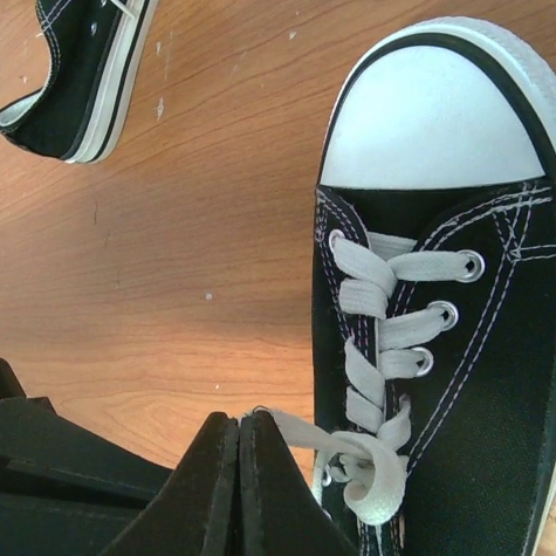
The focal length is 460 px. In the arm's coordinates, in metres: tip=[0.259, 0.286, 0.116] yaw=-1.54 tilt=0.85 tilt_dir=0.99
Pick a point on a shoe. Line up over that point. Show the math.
Shoe: at (69, 121)
Spot straight below the gripper: (368, 391)
Offset right in the picture ≈ -0.217 m
Offset up in the picture ≈ 0.132 m
Picture right, in the arm's axes = (cos(yaw), sin(yaw)) = (cos(-1.54), sin(-1.54)) = (0.031, -1.000)
Picture up, in the arm's axes = (-sin(yaw), cos(yaw)) = (1.000, 0.031)
Move = offset right × picture right + offset up × picture up = -0.217 × (0.031, -1.000) + 0.132 × (1.000, 0.031) = (0.125, 0.221) m
Goal = tip + move = (0.259, 0.286) + (0.125, 0.221) = (0.384, 0.507) m
Distance to move = √(0.125² + 0.221²) = 0.254 m
Lined up to begin with (within 0.02 m)? 0.254 ≥ 0.02, so no
